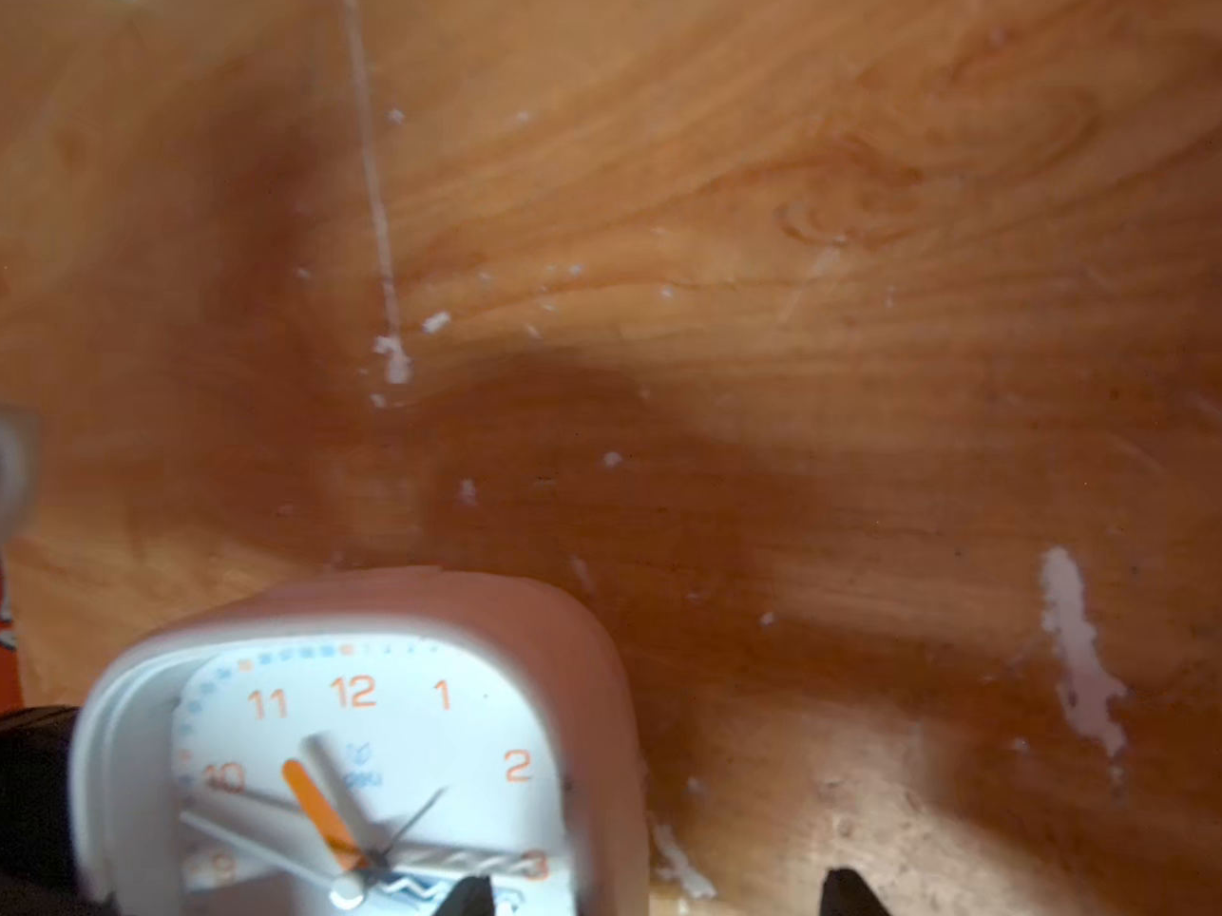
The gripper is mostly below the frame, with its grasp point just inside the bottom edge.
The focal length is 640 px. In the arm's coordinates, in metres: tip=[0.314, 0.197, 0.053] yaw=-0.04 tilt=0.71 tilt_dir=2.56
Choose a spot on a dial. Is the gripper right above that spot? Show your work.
Dial: at (401, 738)
Where the gripper would land: (788, 797)
Error right in the image ≈ -0.053 m
Error up in the image ≈ 0.015 m
Image right, in the arm's axes = (cos(yaw), sin(yaw)) = (cos(-0.04), sin(-0.04)) = (0.999, -0.040)
Image up, in the arm's axes = (-sin(yaw), cos(yaw)) = (0.040, 0.999)
Move = error right · image right + error up · image up = -0.053 · (0.999, -0.040) + 0.015 · (0.040, 0.999) = (-0.052, 0.017) m
New position = tip + move = (0.314, 0.197) + (-0.052, 0.017) = (0.262, 0.214) m
Distance to move = √((-0.052)² + 0.017²) = 0.055 m
Lined up (within 0.02 m)? 0.055 ≥ 0.02, so no
